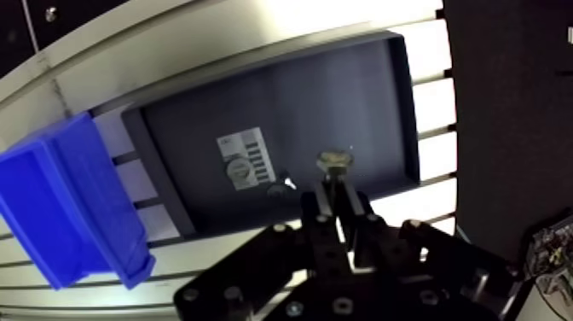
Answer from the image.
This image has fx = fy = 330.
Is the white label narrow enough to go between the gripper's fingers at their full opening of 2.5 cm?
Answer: No.
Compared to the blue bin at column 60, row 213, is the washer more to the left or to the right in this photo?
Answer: right
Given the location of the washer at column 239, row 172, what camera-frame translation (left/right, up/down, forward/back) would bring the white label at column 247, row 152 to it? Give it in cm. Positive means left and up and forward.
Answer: (+0.8, -1.7, +0.9)
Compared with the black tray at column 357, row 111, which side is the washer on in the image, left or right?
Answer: left
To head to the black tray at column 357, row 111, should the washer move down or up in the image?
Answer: up
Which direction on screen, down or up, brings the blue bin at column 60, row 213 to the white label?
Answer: up
